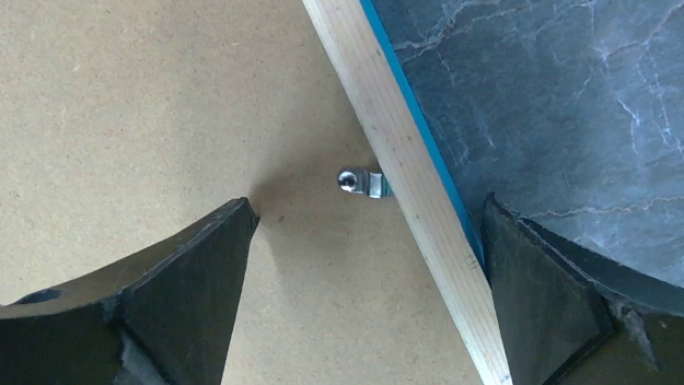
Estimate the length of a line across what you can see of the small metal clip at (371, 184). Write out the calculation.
Actual size ≈ 1.7 cm
Edge pixels: (337, 177), (390, 188)
Apparent size = √((390 - 337)² + (188 - 177)²) = 54 px
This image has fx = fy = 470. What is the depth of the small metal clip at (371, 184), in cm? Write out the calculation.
Distance = focal length · actual size / apparent size = 470 · 1.7 / 54 = 14.8 cm
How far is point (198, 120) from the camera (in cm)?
15.9
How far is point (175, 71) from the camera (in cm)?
15.6
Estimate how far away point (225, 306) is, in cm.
12.2
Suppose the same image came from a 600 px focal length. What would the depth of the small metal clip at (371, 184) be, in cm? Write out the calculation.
Distance = focal length · actual size / apparent size = 600 · 1.7 / 54 = 18.9 cm
